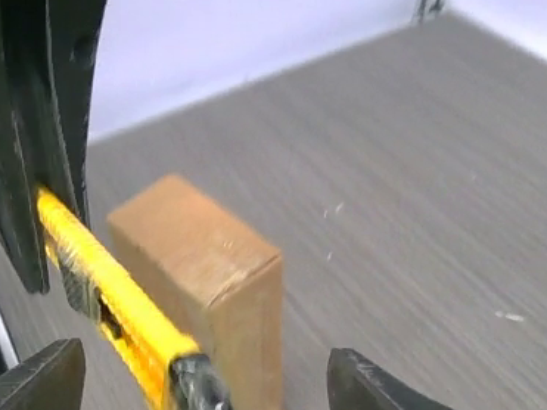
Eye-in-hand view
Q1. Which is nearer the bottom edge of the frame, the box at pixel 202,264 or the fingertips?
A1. The fingertips are nearer the bottom of the frame than the box at pixel 202,264.

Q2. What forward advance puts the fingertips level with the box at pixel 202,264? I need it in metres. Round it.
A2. The box at pixel 202,264 is 0.12 metres ahead.

